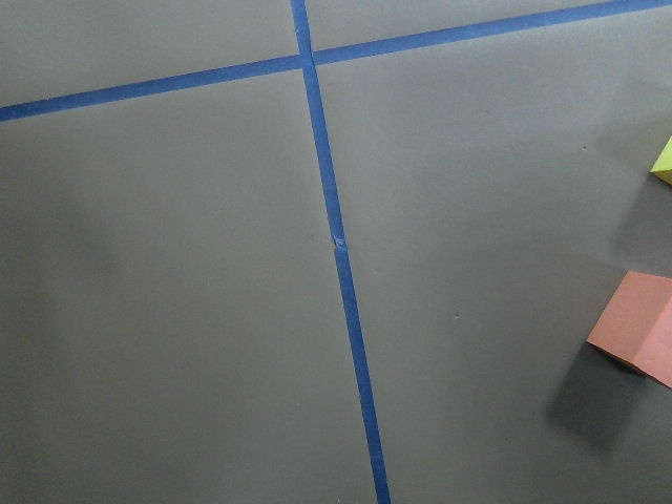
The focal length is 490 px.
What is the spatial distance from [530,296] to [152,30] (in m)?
0.338

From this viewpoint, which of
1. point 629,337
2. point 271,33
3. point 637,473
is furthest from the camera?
point 637,473

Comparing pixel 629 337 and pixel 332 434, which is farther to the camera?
pixel 332 434

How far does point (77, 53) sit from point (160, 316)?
7.87 inches

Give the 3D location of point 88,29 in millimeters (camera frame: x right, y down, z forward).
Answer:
(-178, -162, 350)

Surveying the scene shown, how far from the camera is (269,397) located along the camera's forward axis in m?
0.368

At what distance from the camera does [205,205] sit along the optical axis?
0.359 meters

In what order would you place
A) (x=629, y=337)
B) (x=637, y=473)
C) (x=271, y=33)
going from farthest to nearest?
(x=637, y=473)
(x=271, y=33)
(x=629, y=337)

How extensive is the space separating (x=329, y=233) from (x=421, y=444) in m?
0.175

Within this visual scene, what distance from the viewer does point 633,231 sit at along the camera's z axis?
0.363 m

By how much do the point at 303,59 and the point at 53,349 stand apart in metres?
0.283

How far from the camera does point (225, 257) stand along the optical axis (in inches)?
14.22

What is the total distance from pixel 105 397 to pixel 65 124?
20.4 centimetres

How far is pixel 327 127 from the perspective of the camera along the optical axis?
35.6 centimetres

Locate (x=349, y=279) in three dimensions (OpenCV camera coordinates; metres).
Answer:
(0.009, 0.019, 0.363)

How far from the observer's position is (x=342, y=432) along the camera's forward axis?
0.370m

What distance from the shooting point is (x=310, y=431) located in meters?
0.370

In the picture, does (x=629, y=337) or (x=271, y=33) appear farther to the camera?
(x=271, y=33)

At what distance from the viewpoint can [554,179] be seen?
0.360 m

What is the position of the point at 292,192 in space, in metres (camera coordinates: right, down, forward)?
(-0.032, -0.046, 0.359)

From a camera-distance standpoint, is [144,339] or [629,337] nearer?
[629,337]

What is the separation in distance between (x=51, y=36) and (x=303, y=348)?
29.1 cm

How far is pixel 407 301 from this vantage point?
365 mm
